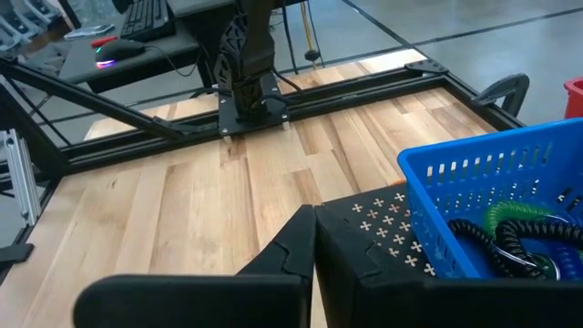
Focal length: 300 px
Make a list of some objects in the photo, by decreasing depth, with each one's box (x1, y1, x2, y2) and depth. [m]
1. black keyboard: [120, 0, 175, 42], 0.882 m
2. black computer mouse: [96, 39, 145, 63], 0.738 m
3. black patterned mat: [324, 183, 435, 276], 0.205 m
4. red plastic container: [564, 77, 583, 118], 0.187 m
5. green coiled cable: [484, 201, 553, 236], 0.181 m
6. blue plastic basket: [398, 118, 583, 278], 0.176 m
7. black coiled cable: [447, 219, 514, 277], 0.174 m
8. black coiled cable: [496, 220, 583, 279], 0.153 m

